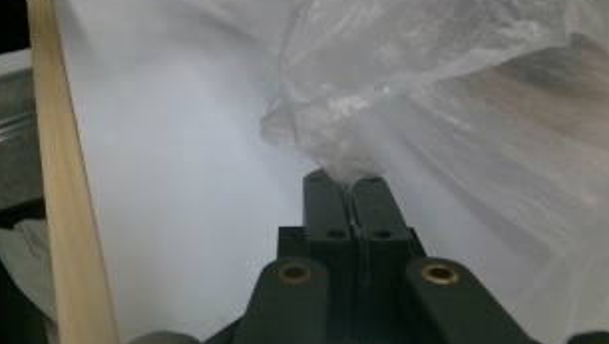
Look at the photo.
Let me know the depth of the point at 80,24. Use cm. Roughly 31.8 cm.
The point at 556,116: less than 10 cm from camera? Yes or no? No
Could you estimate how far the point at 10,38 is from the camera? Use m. About 1.302 m from the camera.
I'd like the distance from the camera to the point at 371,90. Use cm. Close to 16.6 cm.
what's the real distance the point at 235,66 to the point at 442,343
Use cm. Around 24.5 cm.
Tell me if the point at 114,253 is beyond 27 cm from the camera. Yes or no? No
